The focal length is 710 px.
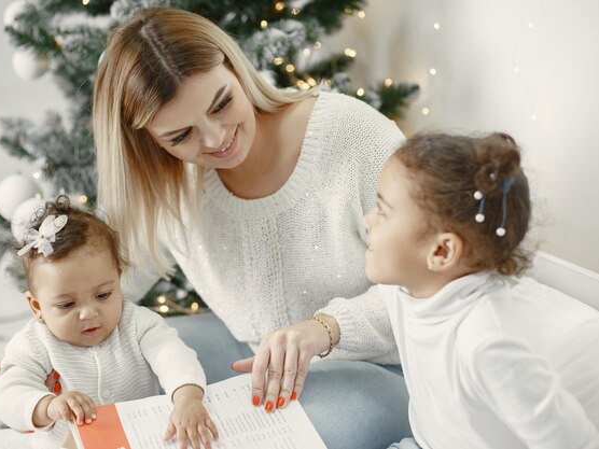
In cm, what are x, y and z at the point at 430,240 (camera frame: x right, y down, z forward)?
(18, 2, 100)

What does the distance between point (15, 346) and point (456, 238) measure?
83 cm

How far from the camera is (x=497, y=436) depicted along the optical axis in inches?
39.7

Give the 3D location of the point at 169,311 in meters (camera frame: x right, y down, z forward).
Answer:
(-0.41, 0.28, 2.23)

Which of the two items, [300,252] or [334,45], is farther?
[334,45]

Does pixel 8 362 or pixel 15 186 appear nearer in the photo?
pixel 8 362

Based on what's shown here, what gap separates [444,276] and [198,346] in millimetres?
734

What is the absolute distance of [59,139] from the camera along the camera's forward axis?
6.51ft

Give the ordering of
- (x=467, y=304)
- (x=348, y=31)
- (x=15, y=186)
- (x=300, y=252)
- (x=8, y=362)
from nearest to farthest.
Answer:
(x=467, y=304), (x=8, y=362), (x=300, y=252), (x=15, y=186), (x=348, y=31)

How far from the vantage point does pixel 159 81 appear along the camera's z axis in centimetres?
129

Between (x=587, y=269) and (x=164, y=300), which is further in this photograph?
(x=164, y=300)

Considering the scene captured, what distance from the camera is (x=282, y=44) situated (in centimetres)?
188

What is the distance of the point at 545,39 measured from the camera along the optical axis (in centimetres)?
143

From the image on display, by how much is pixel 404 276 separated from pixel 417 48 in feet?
3.92

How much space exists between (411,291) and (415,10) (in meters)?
1.21

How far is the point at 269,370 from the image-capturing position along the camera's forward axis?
1.22 metres

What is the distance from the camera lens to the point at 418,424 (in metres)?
1.17

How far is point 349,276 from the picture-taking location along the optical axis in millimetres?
1515

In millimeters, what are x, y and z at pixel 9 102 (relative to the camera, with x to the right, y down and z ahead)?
(-1267, -531, 3067)

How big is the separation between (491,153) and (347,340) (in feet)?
1.76

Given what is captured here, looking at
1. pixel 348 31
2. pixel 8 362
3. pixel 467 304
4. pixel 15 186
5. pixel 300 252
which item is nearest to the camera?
pixel 467 304

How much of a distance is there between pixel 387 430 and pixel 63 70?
1.30 m

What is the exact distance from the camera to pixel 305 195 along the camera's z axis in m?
1.49
